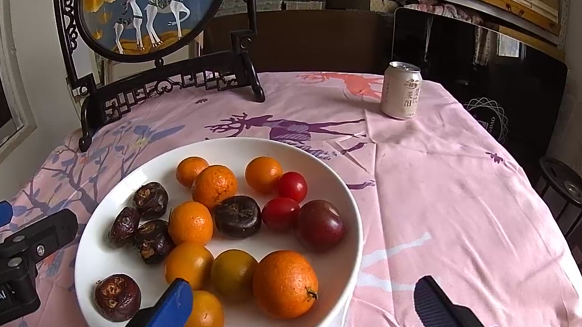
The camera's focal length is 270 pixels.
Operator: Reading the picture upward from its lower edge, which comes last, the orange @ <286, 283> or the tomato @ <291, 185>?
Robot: The tomato
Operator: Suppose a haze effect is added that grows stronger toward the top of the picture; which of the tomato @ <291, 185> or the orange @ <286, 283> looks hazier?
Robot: The tomato
